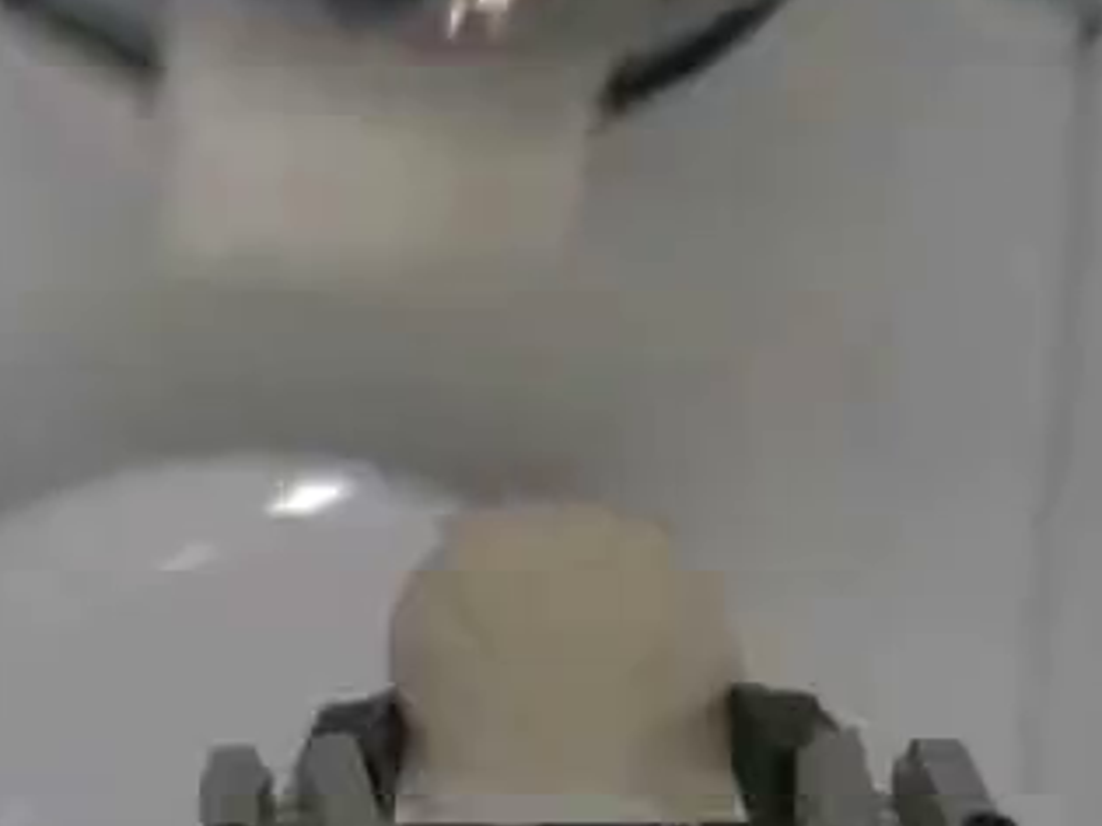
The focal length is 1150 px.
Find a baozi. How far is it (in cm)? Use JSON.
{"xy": [554, 645], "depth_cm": 18.7}
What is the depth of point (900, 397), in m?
0.466
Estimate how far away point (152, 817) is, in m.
0.388
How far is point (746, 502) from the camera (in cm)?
44.9
